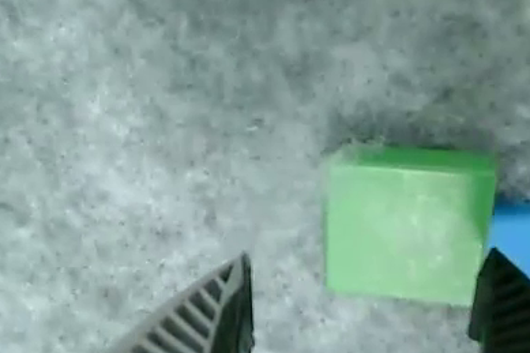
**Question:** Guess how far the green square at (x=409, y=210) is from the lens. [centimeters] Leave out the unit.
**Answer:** 12.4

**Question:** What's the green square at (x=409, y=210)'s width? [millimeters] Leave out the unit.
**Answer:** 32

